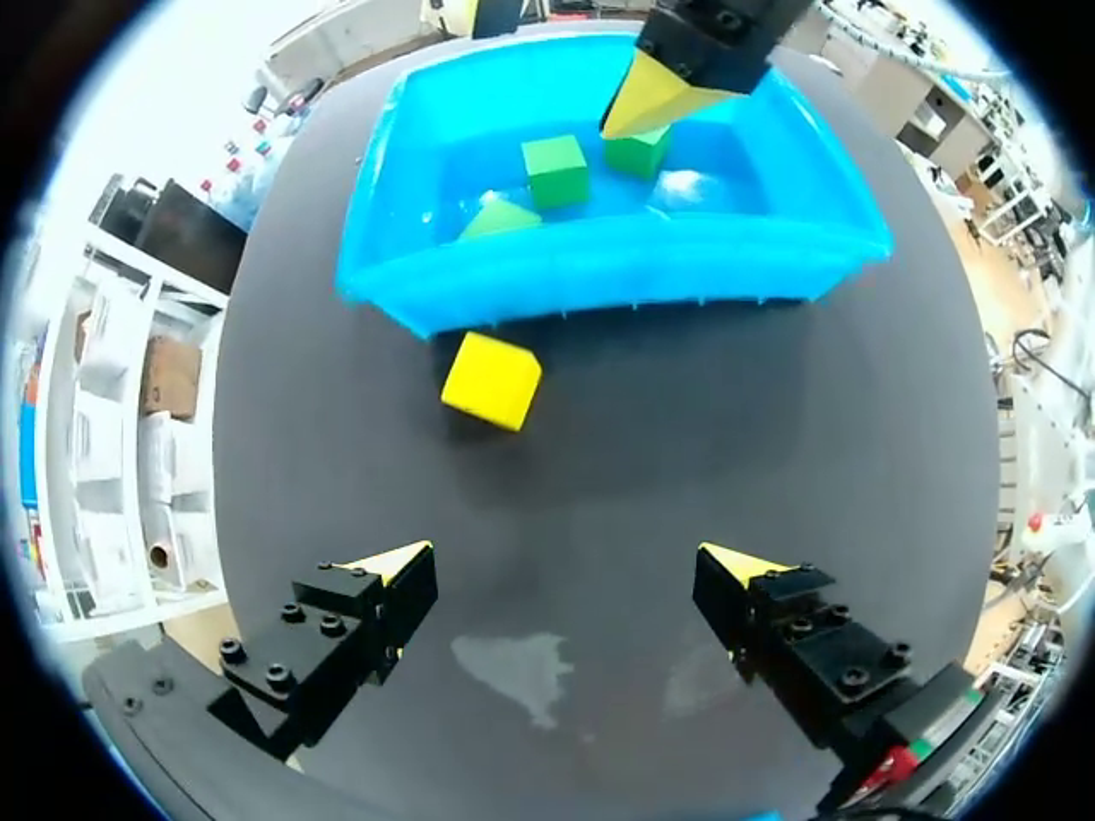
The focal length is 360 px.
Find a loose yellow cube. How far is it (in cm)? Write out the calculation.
Position in the image: (493, 380)
Endpoints: (479, 418), (507, 343)
Size in the image = sqrt((507 - 479)^2 + (418 - 343)^2) = 80 px
True size ≈ 3.3 cm
Depth = focal length * true size / size in the image = 360 * 3.3 / 80 = 14.8 cm
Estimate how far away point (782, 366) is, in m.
0.162
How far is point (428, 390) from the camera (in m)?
0.175
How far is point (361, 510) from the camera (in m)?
0.170
